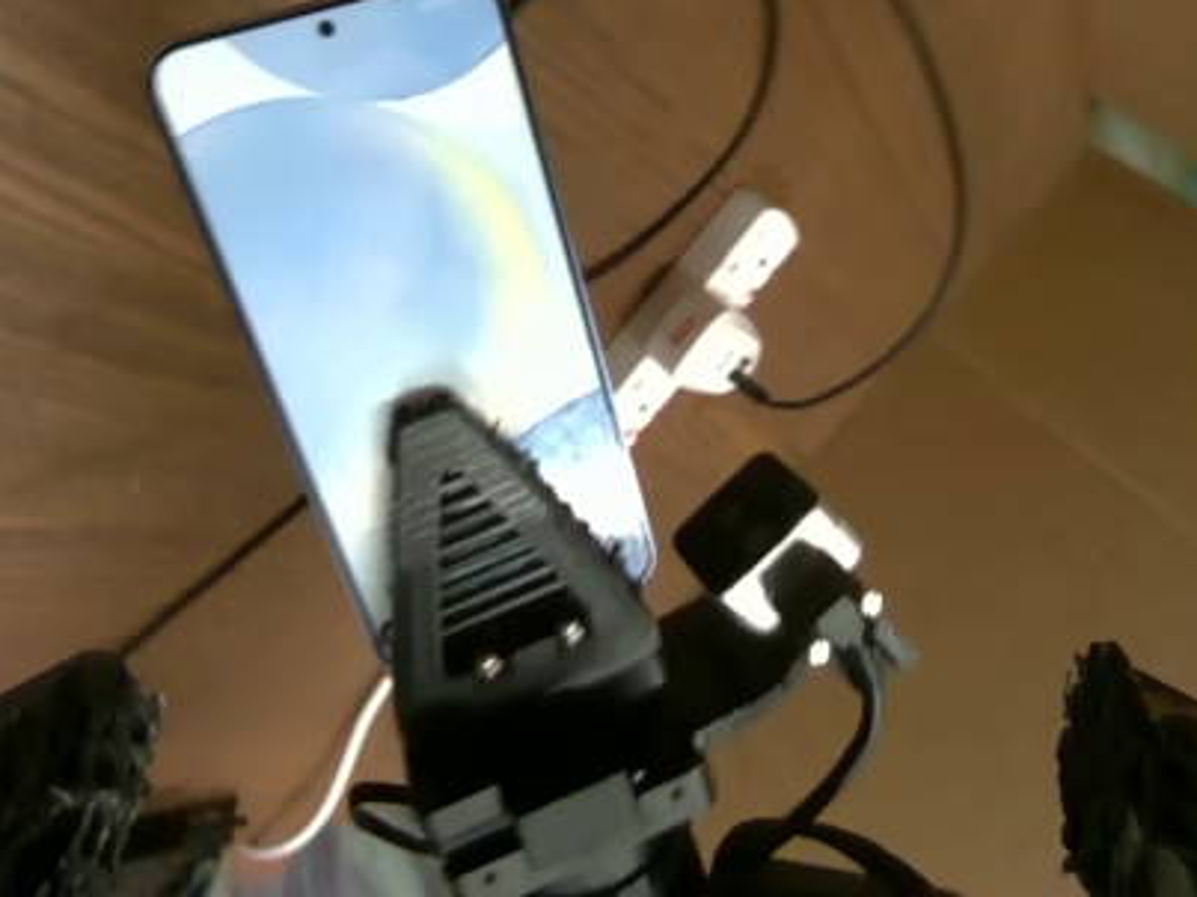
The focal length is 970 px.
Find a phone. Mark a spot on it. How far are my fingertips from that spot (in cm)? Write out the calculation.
Where the fingertips would meet: at (608, 705), depth ≈ 9.5 cm
Phone: at (349, 120), depth ≈ 20.3 cm
Forward = object depth - fingertip depth = 20.3 - 9.5 = 10.8 cm
Right of the fingertips ≈ -5.6 cm
Down from the fingertips ≈ -8.5 cm
Distance = √(forward² + right² + down²) = √(10.8² + (-5.6)² + (-8.5)²) = 14.8 cm
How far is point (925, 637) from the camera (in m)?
0.809
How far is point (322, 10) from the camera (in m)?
0.195
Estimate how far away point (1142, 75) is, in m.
0.698
